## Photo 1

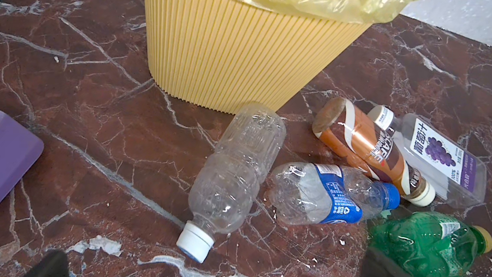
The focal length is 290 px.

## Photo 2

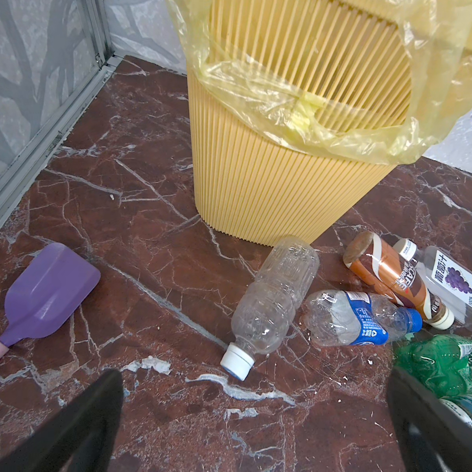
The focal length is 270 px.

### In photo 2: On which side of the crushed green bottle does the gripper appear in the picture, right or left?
Left.

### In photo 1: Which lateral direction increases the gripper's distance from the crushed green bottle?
Left.

